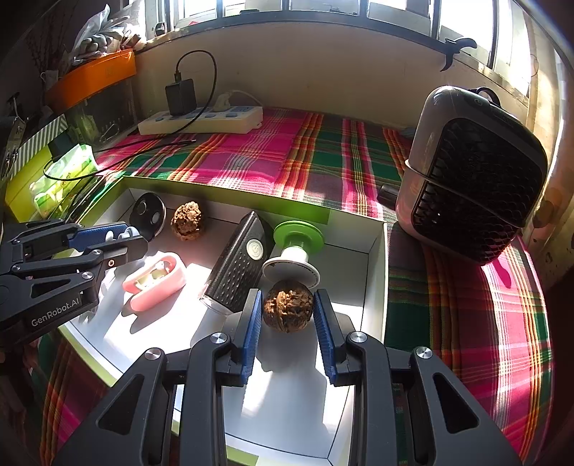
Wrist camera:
If this photo were printed and then turned round through a half circle, which side would the dark grilled fan be on, right or left? Return JSON.
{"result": "left"}
Suppose the picture is rotated 270 degrees counterclockwise. Is the dark grilled fan then in the top or bottom half? Return JSON.
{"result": "bottom"}
